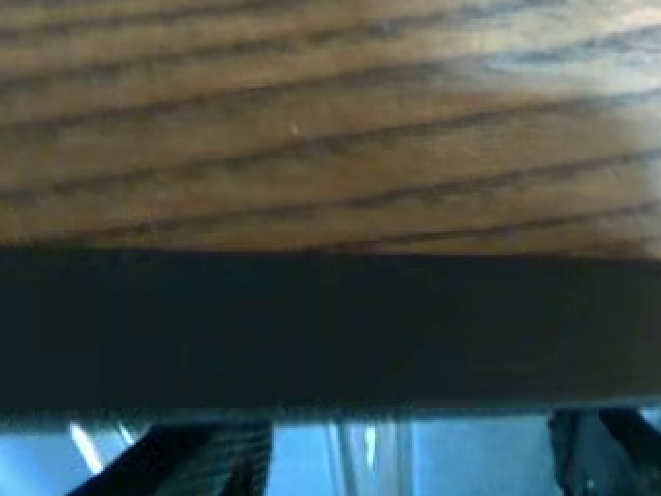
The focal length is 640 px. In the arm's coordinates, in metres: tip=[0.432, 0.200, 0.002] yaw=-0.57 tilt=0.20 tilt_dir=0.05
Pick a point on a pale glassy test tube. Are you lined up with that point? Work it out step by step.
Pale glassy test tube: at (372, 471)
Going straight down, the gripper lands at: (399, 347)
Offset right in the image ~ -0.006 m
Offset up in the image ~ -0.028 m
Image right, in the arm's axes = (cos(yaw), sin(yaw)) = (cos(-0.57), sin(-0.57)) = (0.842, -0.540)
Image up, in the arm's axes = (-sin(yaw), cos(yaw)) = (0.540, 0.842)
Move = offset right * image right + offset up * image up = -0.006 * (0.842, -0.540) + (-0.028) * (0.540, 0.842) = (-0.020, -0.020) m
Goal = tip + move = (0.432, 0.200) + (-0.020, -0.020) = (0.412, 0.180) m
Distance to move = sqrt((-0.020)**2 + (-0.020)**2) = 0.028 m
Lined up (within 0.02 m)? 0.028 >= 0.02, so no
